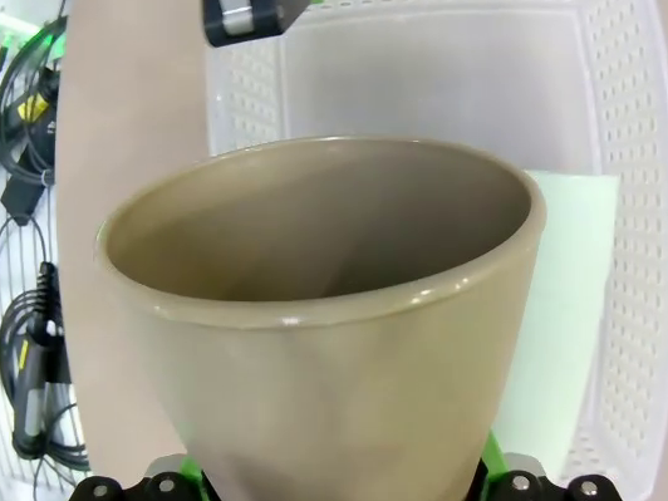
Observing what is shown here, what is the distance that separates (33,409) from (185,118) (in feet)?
1.353

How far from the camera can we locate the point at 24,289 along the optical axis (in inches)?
19.54

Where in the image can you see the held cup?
(325, 337)

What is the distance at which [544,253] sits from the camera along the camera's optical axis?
158mm

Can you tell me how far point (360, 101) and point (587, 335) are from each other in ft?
0.611

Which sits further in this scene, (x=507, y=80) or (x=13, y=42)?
(x=13, y=42)

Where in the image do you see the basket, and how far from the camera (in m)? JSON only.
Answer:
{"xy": [634, 211], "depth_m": 0.202}

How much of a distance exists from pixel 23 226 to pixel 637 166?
0.630 meters

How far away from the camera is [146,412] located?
0.994 feet

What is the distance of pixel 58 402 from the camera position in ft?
1.606

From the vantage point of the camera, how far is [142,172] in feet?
0.989

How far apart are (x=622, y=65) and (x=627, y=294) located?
0.401 feet

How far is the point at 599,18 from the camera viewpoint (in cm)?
20.3

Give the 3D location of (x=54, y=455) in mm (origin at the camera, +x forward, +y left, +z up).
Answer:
(490, 378, -268)

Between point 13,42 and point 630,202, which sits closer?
point 630,202

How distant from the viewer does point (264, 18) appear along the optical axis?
0.133 meters

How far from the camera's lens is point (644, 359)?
190 millimetres

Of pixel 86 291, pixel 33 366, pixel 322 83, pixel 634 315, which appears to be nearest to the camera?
pixel 634 315

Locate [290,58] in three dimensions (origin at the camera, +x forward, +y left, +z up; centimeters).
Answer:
(27.9, 2.8, 12.5)
